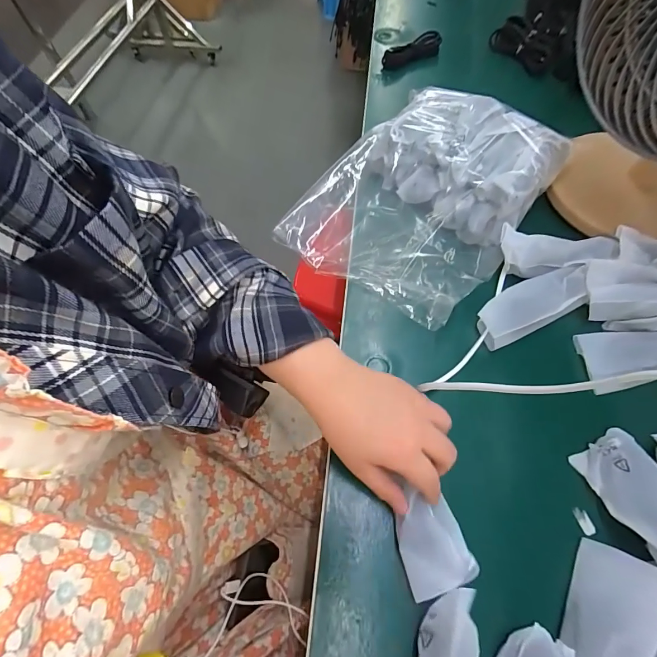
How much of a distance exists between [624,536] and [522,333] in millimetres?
181

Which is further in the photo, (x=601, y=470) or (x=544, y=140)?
(x=544, y=140)

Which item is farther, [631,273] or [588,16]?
[631,273]

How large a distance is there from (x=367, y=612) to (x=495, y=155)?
0.450m

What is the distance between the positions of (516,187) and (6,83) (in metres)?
0.418

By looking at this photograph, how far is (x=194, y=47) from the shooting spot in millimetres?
1784

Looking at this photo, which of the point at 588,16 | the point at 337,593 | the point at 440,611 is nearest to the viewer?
the point at 440,611

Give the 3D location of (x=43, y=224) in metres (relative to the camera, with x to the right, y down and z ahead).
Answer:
(-0.125, -0.045, 0.162)

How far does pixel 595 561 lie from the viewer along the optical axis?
275mm

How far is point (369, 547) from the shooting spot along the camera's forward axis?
298 millimetres

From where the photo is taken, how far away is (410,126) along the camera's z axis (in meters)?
0.427

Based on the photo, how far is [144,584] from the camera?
20.8cm

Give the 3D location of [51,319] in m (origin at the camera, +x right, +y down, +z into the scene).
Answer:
(-0.122, -0.004, 0.162)

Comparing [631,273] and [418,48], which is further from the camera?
[418,48]

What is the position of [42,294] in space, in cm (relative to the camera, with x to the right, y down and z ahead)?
(-11.8, -1.4, 15.2)

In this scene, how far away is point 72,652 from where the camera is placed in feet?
0.552

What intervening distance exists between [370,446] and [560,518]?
0.613 ft

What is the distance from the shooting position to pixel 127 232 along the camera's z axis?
17.9 centimetres

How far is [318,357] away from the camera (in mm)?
275

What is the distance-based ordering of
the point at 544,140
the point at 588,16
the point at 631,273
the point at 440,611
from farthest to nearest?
the point at 544,140 > the point at 631,273 > the point at 588,16 > the point at 440,611

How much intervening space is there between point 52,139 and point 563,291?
0.428 m

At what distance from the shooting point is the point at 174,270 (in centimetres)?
27.4

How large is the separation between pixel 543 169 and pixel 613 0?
145 mm
